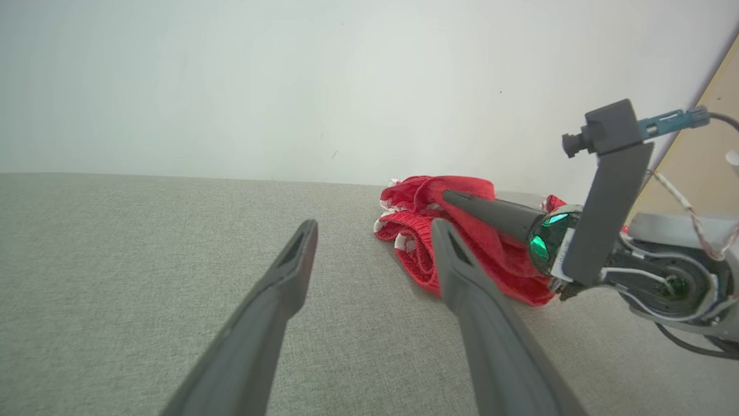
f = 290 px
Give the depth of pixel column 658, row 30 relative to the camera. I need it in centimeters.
66.6 centimeters
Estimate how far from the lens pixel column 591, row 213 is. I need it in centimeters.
17.4 centimeters
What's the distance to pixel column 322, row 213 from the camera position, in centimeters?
34.1 centimeters
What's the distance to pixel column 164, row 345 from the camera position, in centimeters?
16.9 centimeters
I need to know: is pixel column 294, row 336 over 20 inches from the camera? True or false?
False
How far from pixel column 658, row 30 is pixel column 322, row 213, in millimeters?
980 millimeters
